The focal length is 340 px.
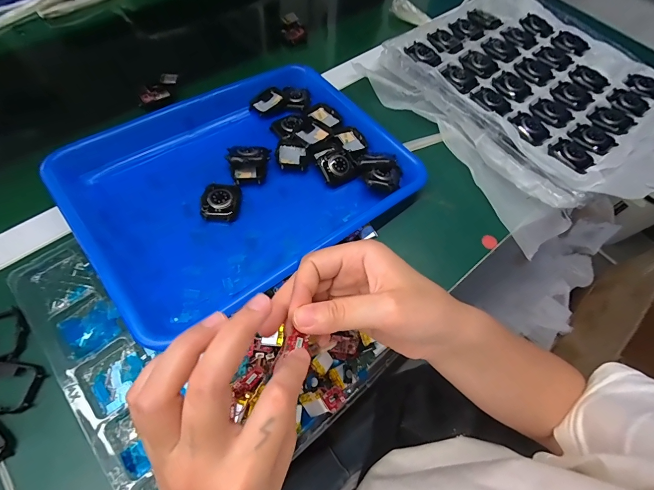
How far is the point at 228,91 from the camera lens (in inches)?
16.48

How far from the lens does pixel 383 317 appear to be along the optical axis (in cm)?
18.8

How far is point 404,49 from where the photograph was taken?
0.427 meters

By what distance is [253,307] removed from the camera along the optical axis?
0.543 ft

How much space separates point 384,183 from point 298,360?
0.755ft

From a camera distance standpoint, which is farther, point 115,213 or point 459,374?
point 115,213

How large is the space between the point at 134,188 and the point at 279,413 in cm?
29.5

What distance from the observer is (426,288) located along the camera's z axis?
209mm

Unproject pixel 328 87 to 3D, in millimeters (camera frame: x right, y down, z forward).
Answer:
(2, -201, 430)

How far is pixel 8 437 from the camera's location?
0.261 metres

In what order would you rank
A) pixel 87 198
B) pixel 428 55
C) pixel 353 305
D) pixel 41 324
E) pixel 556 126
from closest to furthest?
pixel 353 305
pixel 41 324
pixel 87 198
pixel 556 126
pixel 428 55

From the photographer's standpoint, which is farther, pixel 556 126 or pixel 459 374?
pixel 556 126

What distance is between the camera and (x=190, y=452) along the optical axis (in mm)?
143

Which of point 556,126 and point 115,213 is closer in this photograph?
point 115,213

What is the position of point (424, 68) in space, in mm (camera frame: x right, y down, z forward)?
(119, -216, 412)

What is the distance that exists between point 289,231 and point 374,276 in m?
0.145

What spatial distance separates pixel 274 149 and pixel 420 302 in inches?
10.02

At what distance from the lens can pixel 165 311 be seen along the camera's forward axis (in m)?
0.271

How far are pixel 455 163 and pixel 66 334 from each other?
1.421ft

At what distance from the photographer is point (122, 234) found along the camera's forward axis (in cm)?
30.8

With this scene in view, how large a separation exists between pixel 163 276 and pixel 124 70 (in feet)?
2.932

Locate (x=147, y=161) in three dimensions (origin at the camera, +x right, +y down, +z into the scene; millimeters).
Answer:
(-200, -93, 374)

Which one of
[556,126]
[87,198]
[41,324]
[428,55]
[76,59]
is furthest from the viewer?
[76,59]
